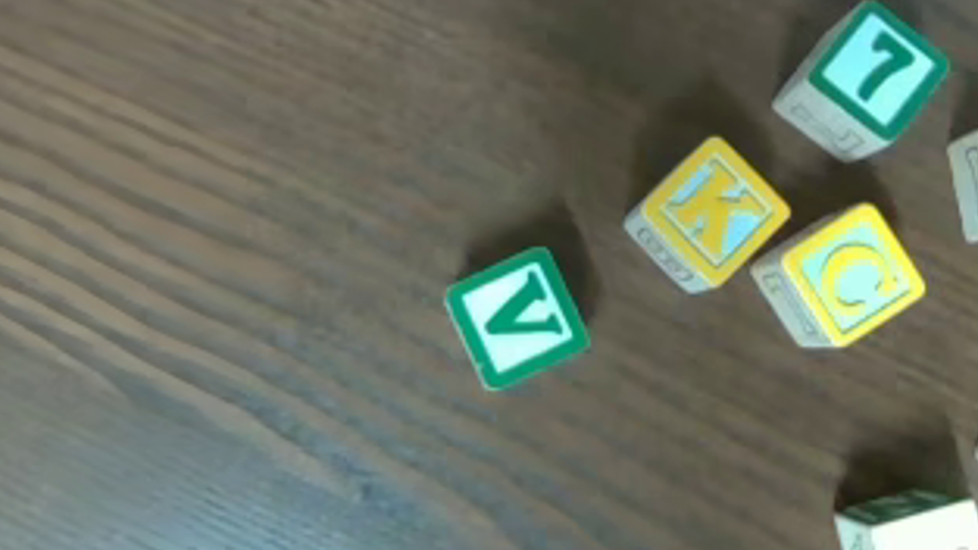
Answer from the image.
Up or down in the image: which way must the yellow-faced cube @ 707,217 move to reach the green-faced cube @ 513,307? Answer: down
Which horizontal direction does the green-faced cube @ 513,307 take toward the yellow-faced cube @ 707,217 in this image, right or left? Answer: right
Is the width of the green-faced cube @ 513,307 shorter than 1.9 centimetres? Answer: no
